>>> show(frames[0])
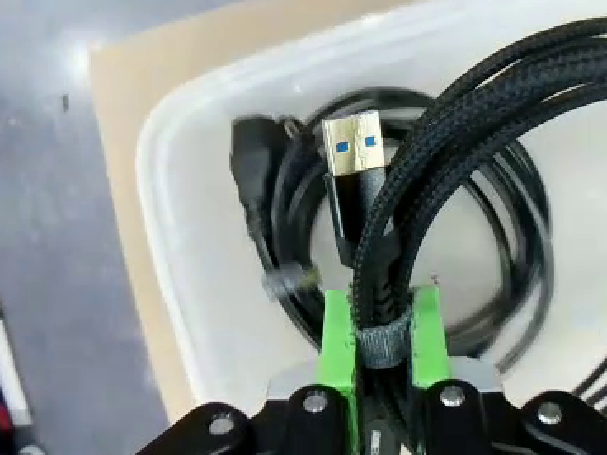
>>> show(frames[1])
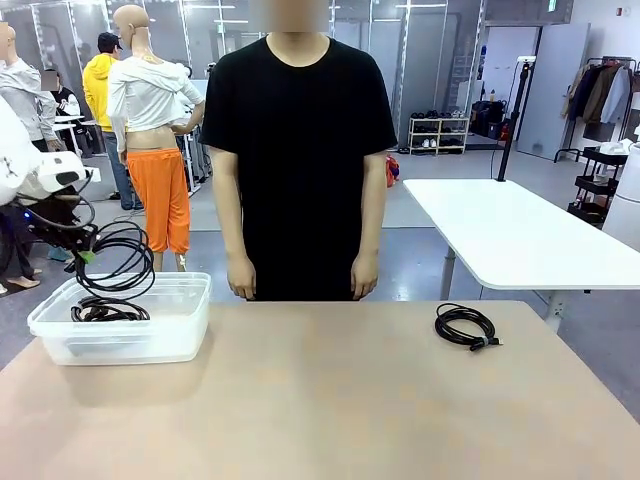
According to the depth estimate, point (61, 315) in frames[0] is 1391mm from the camera.
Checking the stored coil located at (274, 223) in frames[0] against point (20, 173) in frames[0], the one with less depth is the stored coil located at (274, 223) in frames[0].
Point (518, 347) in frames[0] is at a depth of 335mm.
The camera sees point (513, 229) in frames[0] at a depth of 314mm.
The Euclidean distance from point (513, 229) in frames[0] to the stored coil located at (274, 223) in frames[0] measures 133mm.
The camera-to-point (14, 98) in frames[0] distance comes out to 1385mm.
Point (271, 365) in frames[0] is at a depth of 327mm.
